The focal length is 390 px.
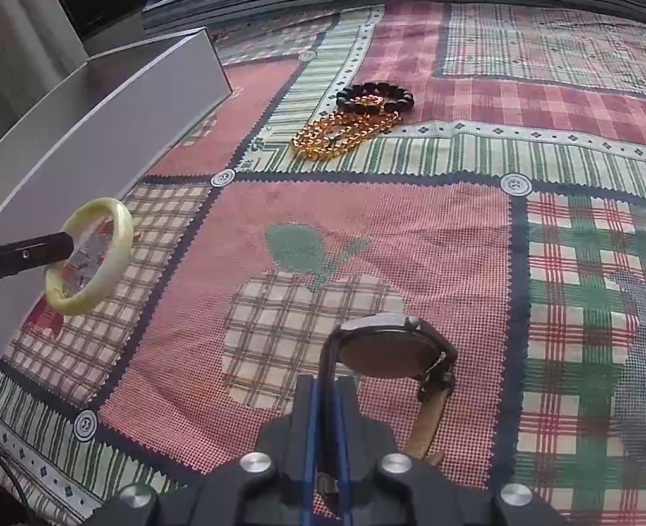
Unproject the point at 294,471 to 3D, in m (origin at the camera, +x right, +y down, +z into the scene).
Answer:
(-0.006, 0.041, 0.070)

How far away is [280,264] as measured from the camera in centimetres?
26.2

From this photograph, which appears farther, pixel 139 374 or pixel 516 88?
pixel 516 88

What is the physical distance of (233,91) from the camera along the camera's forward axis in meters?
0.46

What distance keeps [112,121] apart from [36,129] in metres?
0.31

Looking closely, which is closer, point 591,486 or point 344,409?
point 344,409

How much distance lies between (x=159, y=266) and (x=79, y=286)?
9.5 cm

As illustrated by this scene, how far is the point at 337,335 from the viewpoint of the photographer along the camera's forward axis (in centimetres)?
13.8

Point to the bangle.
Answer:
[91, 256]

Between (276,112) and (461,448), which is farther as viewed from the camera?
(276,112)

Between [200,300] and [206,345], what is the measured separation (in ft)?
0.12

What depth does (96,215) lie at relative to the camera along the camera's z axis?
22.2 centimetres

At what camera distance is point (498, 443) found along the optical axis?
160 mm

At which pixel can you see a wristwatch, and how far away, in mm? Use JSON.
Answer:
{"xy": [392, 351], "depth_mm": 137}

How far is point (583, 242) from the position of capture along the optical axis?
21.1 cm

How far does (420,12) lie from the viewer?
46.7cm

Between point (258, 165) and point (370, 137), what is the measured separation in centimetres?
10.2

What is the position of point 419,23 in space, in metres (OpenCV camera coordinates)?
(0.131, -0.331, 0.450)

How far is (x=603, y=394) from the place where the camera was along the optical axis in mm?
154
